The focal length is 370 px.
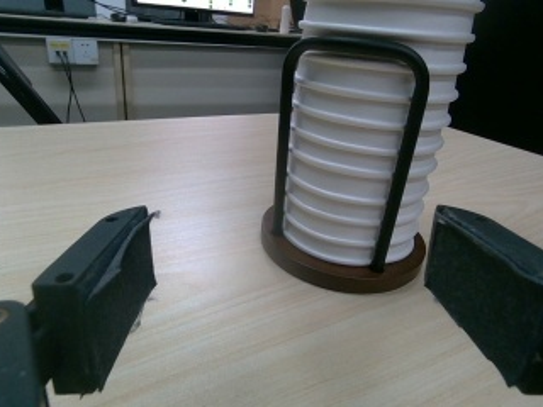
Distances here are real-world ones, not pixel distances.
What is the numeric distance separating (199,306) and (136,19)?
169.6 centimetres

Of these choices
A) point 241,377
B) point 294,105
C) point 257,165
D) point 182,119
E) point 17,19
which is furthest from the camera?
point 17,19

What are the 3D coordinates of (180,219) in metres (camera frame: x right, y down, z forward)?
(-0.065, 0.012, 0.262)

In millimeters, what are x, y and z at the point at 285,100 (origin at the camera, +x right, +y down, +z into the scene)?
(7, -54, 196)

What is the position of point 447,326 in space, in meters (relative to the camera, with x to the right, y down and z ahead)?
(0.090, 0.063, 0.192)

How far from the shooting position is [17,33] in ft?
3.751

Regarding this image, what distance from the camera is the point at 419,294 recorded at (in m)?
0.213

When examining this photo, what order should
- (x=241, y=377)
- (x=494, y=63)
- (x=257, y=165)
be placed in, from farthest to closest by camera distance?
(x=494, y=63) > (x=257, y=165) > (x=241, y=377)

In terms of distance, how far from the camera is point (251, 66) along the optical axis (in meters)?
1.728

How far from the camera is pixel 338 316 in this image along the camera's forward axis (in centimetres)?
19.0

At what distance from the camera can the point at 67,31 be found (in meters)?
1.211

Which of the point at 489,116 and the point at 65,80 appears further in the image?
the point at 65,80

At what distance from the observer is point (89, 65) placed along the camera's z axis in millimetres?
1384

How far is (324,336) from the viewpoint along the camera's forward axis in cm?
17.7

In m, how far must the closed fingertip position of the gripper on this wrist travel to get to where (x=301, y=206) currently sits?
0.097

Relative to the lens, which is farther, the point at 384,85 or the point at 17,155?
the point at 17,155

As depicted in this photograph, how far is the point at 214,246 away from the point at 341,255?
0.264 feet

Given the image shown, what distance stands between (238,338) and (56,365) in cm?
11.3

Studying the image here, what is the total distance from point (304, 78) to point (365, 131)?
1.68 inches

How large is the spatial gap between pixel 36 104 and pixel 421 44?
618 mm

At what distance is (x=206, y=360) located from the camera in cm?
15.7

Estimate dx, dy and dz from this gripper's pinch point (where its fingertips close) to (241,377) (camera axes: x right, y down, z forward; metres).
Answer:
(-0.016, 0.065, 0.038)

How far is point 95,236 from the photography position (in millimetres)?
78

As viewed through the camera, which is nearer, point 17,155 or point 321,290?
point 321,290

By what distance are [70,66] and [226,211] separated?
140.7cm

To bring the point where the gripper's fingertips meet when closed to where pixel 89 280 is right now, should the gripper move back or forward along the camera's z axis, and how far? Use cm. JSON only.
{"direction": "back", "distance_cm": 4.9}

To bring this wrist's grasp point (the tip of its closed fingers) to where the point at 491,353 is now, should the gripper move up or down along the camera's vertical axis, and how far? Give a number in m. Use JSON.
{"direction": "down", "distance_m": 0.024}
